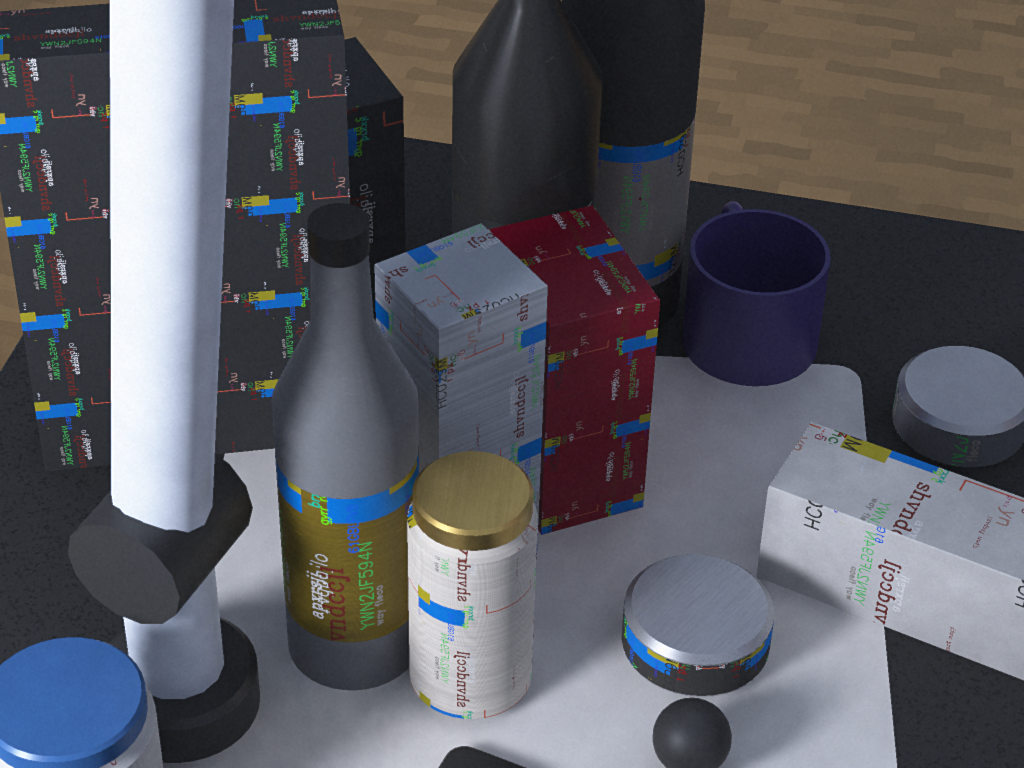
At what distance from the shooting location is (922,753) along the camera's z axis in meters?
1.24

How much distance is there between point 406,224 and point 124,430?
0.54m

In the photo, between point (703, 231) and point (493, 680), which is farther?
point (703, 231)

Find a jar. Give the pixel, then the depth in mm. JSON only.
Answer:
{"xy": [471, 584], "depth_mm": 1174}

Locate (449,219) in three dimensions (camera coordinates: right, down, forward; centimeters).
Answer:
(-4.4, -11.6, 159.6)

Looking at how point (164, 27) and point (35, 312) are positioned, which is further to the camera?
point (35, 312)

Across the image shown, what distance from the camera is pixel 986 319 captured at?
152.5 centimetres

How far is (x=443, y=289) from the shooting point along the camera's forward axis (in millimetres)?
1202

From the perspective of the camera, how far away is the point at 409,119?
3.28 m

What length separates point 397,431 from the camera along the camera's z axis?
1.15 m

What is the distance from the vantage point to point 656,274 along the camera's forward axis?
1.48 metres

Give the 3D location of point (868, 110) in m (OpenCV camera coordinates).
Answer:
(0.524, -0.402, 3.317)

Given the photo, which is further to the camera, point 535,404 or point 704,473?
point 704,473

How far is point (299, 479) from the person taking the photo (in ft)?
3.83

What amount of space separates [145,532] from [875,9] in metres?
2.60

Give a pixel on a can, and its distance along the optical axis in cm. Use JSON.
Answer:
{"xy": [960, 406], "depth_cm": 140.5}

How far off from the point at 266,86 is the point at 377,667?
32.7 centimetres

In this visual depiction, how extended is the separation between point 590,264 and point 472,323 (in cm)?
12.9

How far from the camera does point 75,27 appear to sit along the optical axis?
1.22 meters
